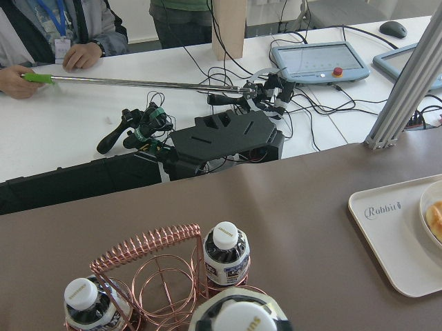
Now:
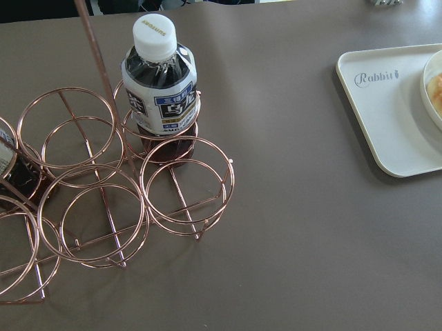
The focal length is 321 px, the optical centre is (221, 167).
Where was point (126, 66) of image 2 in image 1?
[206, 249]
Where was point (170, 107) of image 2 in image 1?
[233, 272]
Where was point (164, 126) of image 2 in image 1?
[228, 280]
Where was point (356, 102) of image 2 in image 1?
[369, 233]
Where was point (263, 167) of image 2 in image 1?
[300, 296]
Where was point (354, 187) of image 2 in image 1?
[377, 309]
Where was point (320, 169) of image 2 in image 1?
[347, 294]
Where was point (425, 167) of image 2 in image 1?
[435, 286]
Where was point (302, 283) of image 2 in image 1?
out of view
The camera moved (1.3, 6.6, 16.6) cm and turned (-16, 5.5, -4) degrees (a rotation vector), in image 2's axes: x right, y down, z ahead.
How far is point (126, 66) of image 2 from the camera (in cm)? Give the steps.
Match in image 1: (206, 249)
Lens distortion: small
Without the rotation = (206, 249) rotated by (16, -5.5, 4) degrees = (173, 156)
Shift in y = 156 - 66 = 90 px
Pixels from centre = 156 - 167 = -11 px
Depth = (focal length * move down - pixels from centre * move ahead) / shift = (321 * 6.6 - (-11) * 16.6) / 90 = (2118.6 - (-182.6)) / 90 = 2301.2 / 90 = 25.6 cm
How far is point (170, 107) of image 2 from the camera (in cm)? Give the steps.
Match in image 1: (233, 272)
Lens distortion: small
Without the rotation = (233, 272) rotated by (16, -5.5, 4) degrees = (198, 178)
Shift in y = 178 - 107 = 71 px
Pixels from centre = 178 - 167 = 11 px
Depth = (focal length * move down - pixels from centre * move ahead) / shift = (321 * 6.6 - 11 * 16.6) / 71 = (2118.6 - 182.6) / 71 = 1936 / 71 = 27.3 cm
